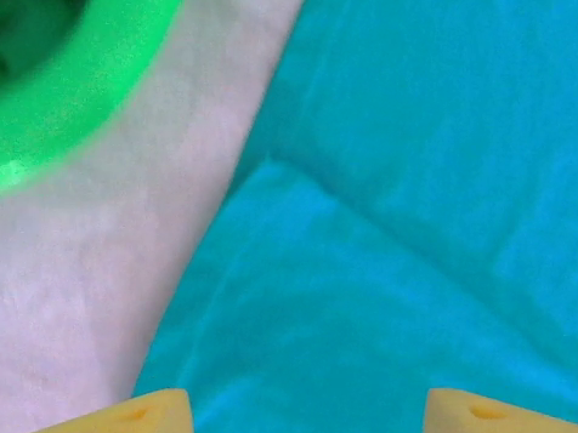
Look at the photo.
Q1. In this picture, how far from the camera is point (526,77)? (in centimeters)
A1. 23 cm.

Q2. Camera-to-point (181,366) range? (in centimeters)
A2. I'd say 19 cm.

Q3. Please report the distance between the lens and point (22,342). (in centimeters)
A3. About 19 cm.

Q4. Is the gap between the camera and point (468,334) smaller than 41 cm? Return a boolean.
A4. True

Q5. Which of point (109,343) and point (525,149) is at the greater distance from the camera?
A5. That would be point (525,149).

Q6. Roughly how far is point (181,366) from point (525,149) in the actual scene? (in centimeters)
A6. Approximately 19 cm.

